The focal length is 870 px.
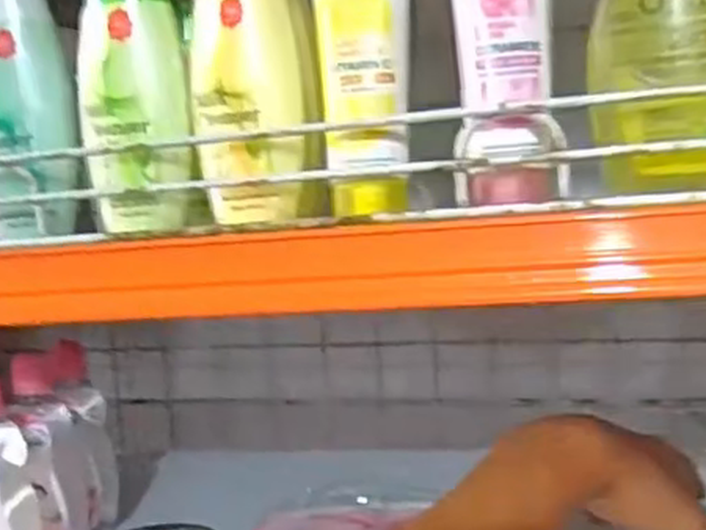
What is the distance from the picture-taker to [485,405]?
0.761m

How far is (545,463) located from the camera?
1.171 feet

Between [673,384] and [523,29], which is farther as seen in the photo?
[673,384]

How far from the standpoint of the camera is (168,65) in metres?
0.398

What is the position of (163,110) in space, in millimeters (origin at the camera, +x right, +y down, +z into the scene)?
(-86, -70, 398)

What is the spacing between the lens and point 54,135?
42.1 centimetres

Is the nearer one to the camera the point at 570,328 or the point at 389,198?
the point at 389,198

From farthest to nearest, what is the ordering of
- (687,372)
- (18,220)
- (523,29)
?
(687,372), (18,220), (523,29)

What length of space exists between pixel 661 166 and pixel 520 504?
14.5cm

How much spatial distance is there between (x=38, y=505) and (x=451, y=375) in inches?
14.76

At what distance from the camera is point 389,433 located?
0.780 meters

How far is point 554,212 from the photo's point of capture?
35.8 cm

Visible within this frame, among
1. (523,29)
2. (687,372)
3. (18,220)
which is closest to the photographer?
(523,29)

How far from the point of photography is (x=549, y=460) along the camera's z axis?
0.359 meters

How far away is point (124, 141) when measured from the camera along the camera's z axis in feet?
1.267

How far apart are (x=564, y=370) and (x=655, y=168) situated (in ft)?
1.348

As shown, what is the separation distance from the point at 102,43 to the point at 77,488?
28.0cm

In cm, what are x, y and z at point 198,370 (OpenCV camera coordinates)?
(-14.0, 9.6, 78.2)

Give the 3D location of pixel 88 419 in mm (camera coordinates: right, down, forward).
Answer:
(-175, 102, 564)

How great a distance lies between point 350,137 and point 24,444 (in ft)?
0.872

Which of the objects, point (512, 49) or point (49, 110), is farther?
point (49, 110)

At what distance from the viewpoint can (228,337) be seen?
0.753 metres

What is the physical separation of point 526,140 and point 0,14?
252mm
